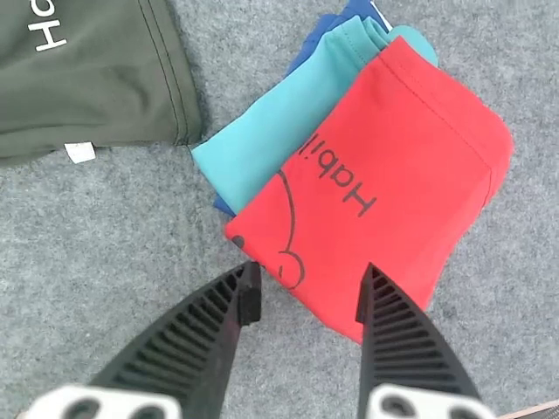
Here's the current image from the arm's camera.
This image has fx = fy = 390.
Distance from camera: which is greater, the point at (184, 329) or the point at (364, 243)? -> The point at (364, 243).
